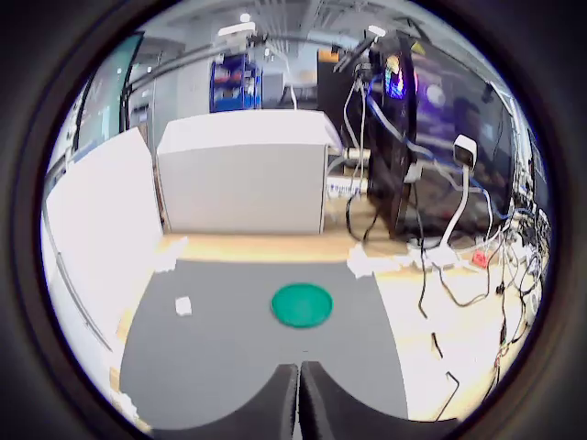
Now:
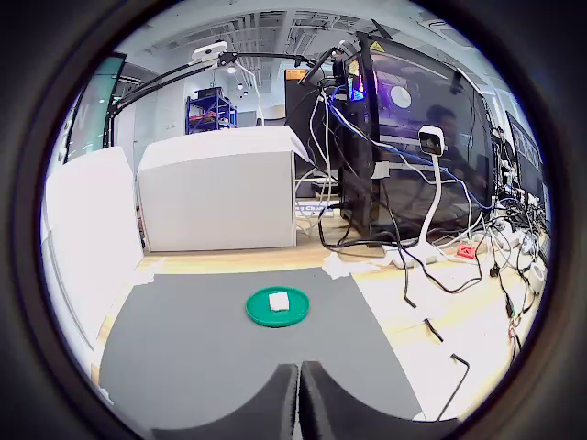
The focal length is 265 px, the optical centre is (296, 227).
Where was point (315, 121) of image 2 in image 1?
[350, 109]
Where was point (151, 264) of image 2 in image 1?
[172, 244]
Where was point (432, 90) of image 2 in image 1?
[466, 97]
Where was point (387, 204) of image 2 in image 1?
[415, 204]
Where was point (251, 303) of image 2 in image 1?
[277, 300]
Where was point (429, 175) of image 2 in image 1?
[458, 179]
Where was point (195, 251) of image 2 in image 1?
[219, 233]
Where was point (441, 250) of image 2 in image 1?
[459, 254]
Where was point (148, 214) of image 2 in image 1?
[168, 193]
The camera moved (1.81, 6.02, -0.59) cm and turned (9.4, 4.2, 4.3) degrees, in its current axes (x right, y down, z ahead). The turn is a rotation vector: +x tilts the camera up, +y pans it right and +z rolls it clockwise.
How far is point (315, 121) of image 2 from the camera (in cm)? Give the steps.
In image 1: (350, 109)
Lens distortion: too large to triangulate
Estimated depth ~ 59.2 cm
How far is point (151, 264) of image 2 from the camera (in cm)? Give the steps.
In image 1: (172, 244)
Lens distortion: too large to triangulate
Estimated depth ~ 45.4 cm
